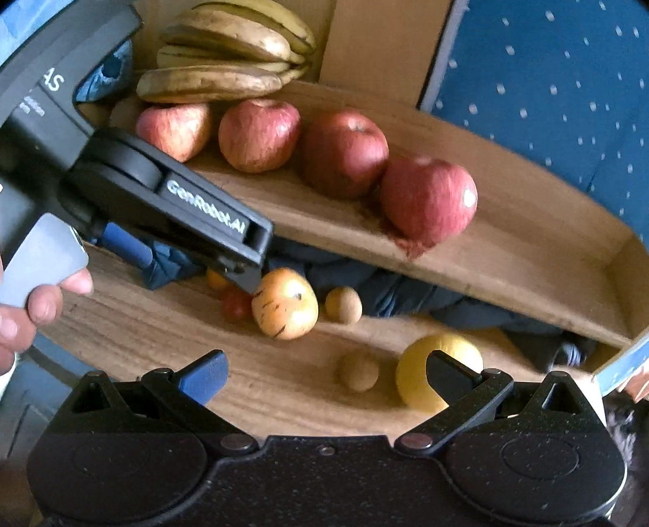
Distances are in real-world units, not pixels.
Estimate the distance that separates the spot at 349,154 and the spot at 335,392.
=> approximately 16.0 centimeters
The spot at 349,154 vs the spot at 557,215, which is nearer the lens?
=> the spot at 349,154
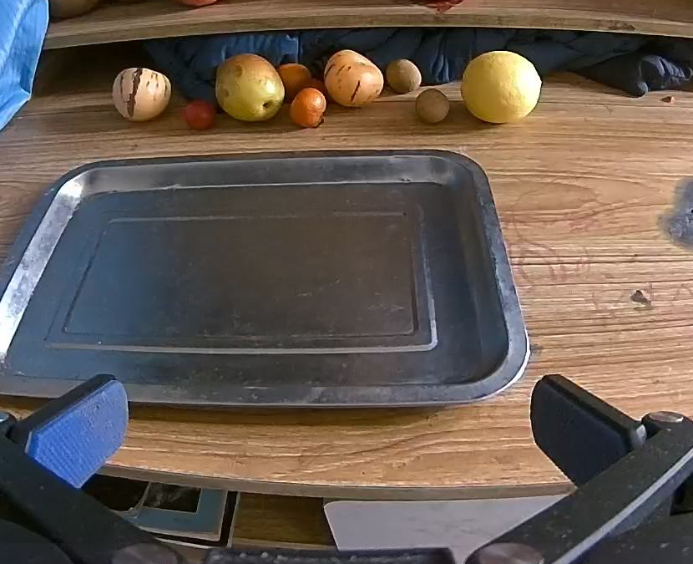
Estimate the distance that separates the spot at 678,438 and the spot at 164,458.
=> approximately 23.4 centimeters
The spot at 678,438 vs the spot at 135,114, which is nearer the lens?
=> the spot at 678,438
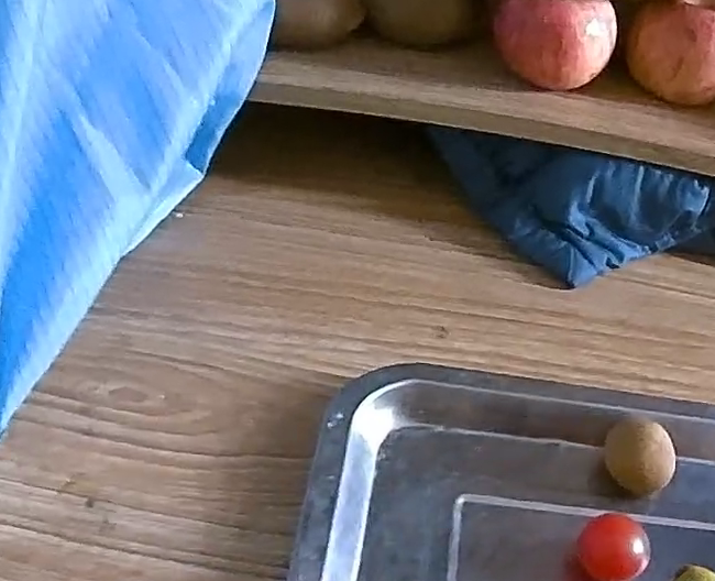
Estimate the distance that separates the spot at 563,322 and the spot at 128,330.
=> approximately 19.6 centimeters
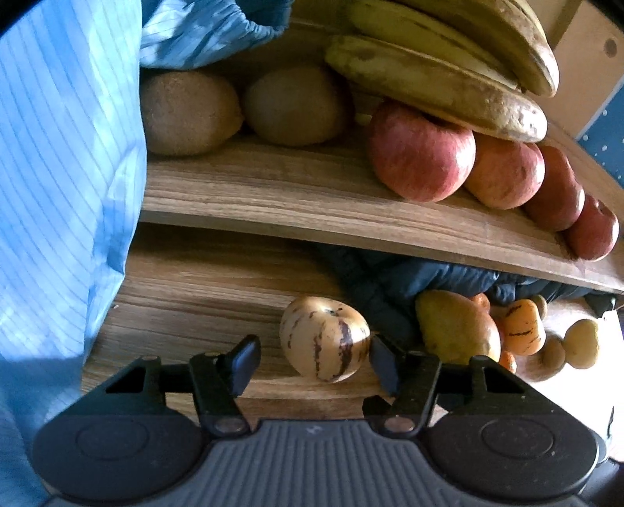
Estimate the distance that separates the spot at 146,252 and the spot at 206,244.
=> approximately 5.0 centimeters
